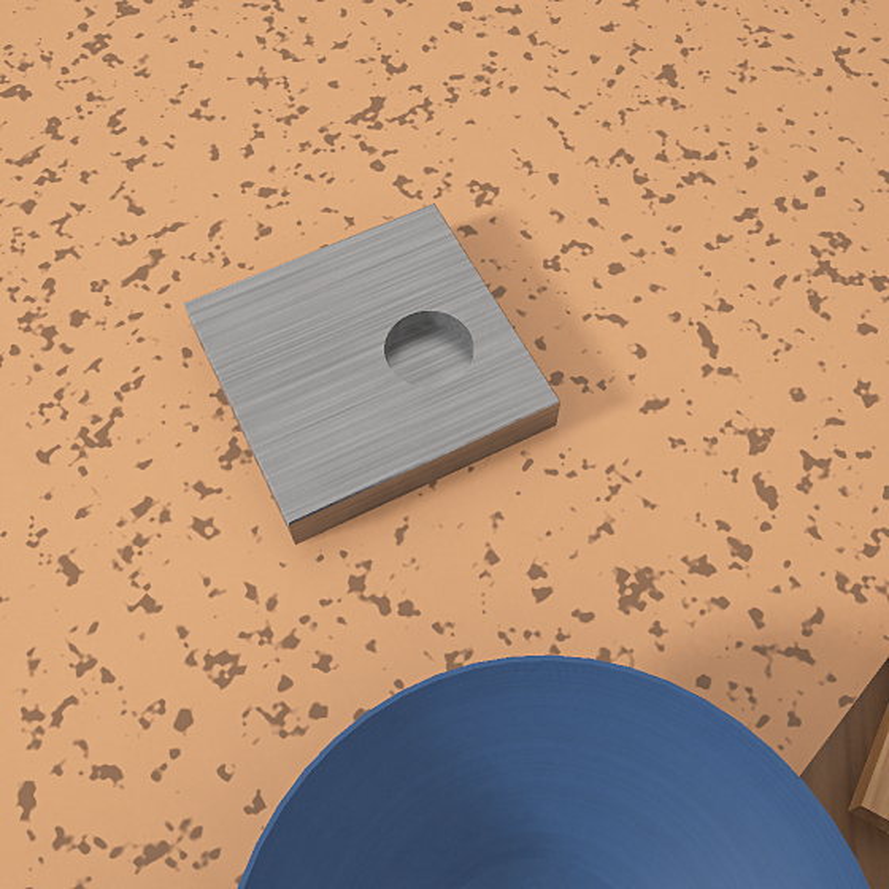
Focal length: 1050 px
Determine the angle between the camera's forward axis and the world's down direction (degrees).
27°
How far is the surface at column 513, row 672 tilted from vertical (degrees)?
25°
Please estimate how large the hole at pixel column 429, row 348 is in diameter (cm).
2.5cm
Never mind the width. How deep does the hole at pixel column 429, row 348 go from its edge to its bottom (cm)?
0.8cm
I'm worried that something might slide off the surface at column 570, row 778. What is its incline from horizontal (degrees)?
44°
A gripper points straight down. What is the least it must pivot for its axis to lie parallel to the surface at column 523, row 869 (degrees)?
90°
